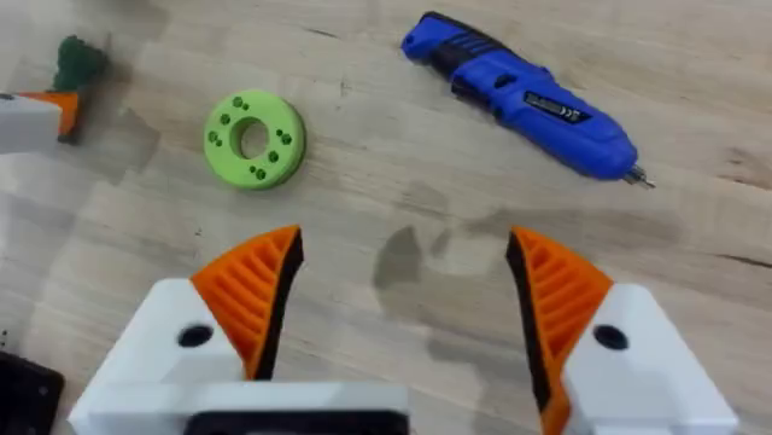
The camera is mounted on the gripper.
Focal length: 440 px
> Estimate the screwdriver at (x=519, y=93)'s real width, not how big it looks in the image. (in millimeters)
49 mm.
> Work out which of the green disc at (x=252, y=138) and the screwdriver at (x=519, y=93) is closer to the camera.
The screwdriver.
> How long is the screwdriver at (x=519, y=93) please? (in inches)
8.5 in.
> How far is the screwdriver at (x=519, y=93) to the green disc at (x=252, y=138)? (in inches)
9.2 in.
